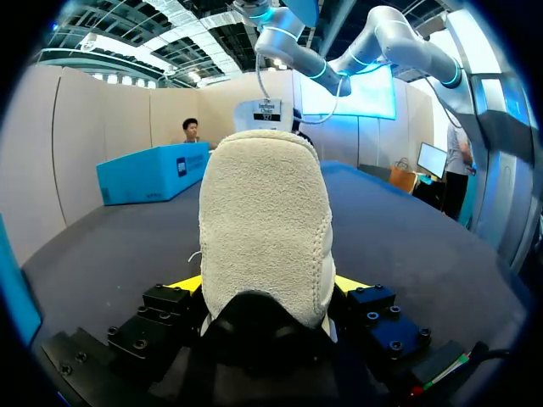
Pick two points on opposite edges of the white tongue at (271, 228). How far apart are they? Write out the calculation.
Actual size ≈ 5.4 cm
Edge pixels: (200, 231), (330, 226)
Size in the image = √((330 − 200)² + (231 − 226)²) = 130 px
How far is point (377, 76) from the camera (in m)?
1.24
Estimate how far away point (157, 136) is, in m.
1.93
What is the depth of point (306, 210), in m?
0.07
